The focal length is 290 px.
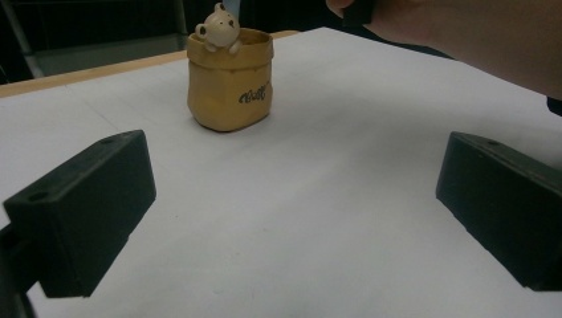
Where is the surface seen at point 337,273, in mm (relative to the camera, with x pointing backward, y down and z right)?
(-159, 63, 31)

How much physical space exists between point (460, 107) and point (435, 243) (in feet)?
0.79

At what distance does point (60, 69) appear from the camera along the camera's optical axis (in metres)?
1.39

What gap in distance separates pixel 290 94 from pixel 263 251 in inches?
8.99

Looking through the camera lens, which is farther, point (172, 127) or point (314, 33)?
point (314, 33)

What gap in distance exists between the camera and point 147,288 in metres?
0.14

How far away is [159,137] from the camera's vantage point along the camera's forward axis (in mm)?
259

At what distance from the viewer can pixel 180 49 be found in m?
1.76

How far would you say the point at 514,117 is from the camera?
0.34m

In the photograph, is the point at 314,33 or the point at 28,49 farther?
the point at 28,49

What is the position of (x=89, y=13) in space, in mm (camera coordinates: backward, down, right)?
(-1410, -721, -950)

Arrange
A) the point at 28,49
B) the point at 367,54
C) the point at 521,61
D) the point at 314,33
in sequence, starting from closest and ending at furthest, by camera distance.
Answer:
the point at 521,61 → the point at 367,54 → the point at 314,33 → the point at 28,49

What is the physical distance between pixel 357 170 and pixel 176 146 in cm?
15.5

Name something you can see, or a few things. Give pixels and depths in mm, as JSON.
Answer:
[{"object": "bear pot", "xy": [228, 78], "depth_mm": 243}, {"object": "white bench", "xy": [345, 164], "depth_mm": 242}]

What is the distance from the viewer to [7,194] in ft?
0.63

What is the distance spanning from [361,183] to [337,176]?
19mm

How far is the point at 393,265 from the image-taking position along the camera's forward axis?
0.17 metres

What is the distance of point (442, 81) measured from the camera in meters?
0.42
